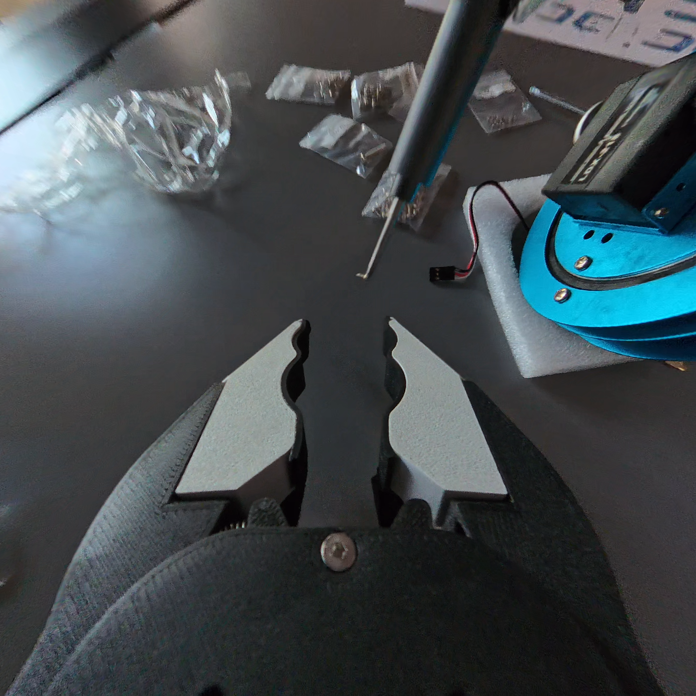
Input: So how far away from us is the black boxy servo at pixel (621,143) in this picture? Round it.
Output: 9 centimeters
Input: Which is more close to camera, the slim dark grey screwdriver at pixel (433,113) or the tiny metal screw at pixel (360,274)?
Output: The slim dark grey screwdriver
Input: Quick one: depth of the matte dark grey worktop at pixel (150,301)? Round it.
Output: 18 centimeters
Input: Find the distance between the spot at pixel (23,438) and the camera. Round it.
Output: 16 centimeters
Input: Is the black plug at pixel (436,273) nearer the camera than the spot at pixel (267,223) is? Answer yes or no.
Output: Yes
Input: How far is the spot at pixel (513,336) from me, looking through this camera? Round it.
Output: 15 centimeters
